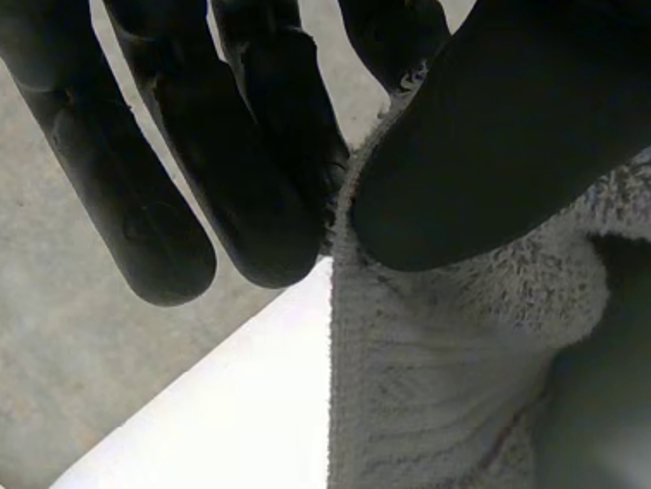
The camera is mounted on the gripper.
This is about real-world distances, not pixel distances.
> Say how far the spot at pixel (233, 395) is from the spot at pixel (300, 422).
About 13.6 centimeters.
> Relative to the spot at pixel (310, 470), how far back does the spot at pixel (7, 260) sit?
About 28.4 centimeters.
> What's the range from the camera to the spot at pixel (205, 340)?
About 67.2 centimeters.
> Kindly provide the distance between the spot at pixel (310, 470) and the spot at pixel (7, 260).
About 41.4 centimeters.
> Depth-wise, which is further back, the spot at pixel (12, 445) or the spot at pixel (233, 395)?
The spot at pixel (12, 445).
